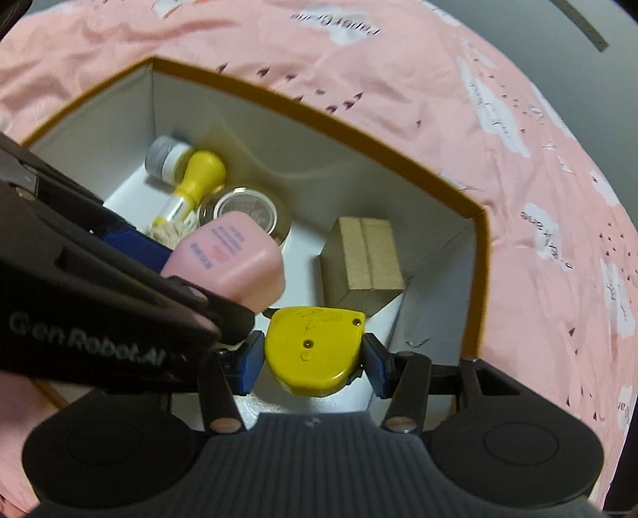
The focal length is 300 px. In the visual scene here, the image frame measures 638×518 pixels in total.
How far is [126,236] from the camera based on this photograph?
11.5cm

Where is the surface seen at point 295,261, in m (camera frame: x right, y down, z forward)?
(-0.017, -0.006, 0.251)

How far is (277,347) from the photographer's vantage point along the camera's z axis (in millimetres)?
129

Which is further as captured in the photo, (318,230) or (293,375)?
(318,230)

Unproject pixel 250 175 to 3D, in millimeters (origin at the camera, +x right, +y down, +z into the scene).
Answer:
(-57, -83, 249)

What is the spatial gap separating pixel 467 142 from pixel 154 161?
411 millimetres

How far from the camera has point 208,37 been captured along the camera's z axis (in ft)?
0.885

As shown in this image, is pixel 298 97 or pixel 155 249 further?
pixel 298 97

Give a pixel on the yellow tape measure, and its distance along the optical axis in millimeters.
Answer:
(313,353), 127 millimeters

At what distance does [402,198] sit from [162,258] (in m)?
0.165

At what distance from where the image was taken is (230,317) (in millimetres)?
114

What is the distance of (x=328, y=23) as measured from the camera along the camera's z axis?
1.275 ft

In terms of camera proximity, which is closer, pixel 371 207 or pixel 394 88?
pixel 371 207

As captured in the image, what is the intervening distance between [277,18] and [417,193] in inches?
17.93

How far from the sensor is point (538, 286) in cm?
32.3

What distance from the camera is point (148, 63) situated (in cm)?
17.3

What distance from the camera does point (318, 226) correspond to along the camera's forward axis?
264 millimetres

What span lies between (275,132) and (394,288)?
0.143 m
